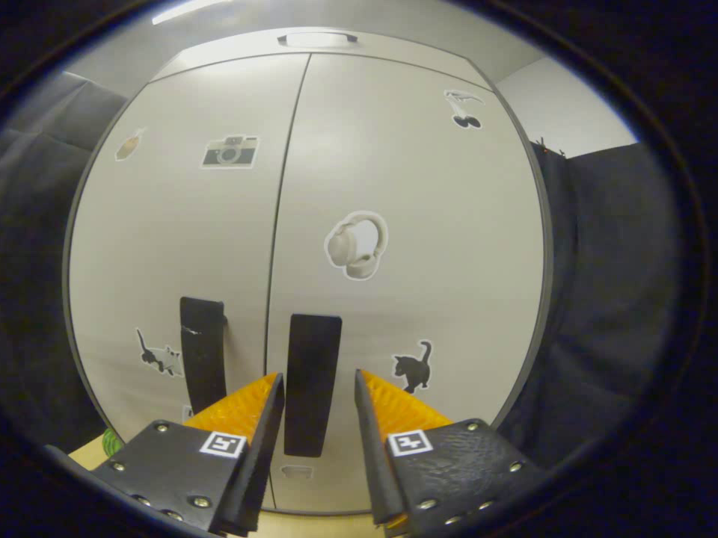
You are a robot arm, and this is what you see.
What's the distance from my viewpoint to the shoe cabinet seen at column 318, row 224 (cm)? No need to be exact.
16 cm.

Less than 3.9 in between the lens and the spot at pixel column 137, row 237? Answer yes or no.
No.

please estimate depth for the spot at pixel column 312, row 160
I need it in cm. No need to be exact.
16 cm.

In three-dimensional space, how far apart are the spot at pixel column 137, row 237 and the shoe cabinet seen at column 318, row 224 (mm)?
155 mm.

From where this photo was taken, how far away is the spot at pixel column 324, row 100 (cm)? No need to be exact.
17 cm.

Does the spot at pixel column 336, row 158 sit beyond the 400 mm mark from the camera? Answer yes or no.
No.

